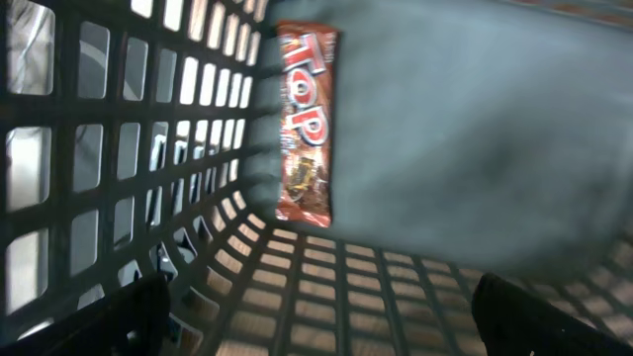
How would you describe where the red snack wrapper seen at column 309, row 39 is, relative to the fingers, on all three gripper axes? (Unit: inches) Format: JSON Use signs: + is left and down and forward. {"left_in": 0.3, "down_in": -2.3, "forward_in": 8.3}
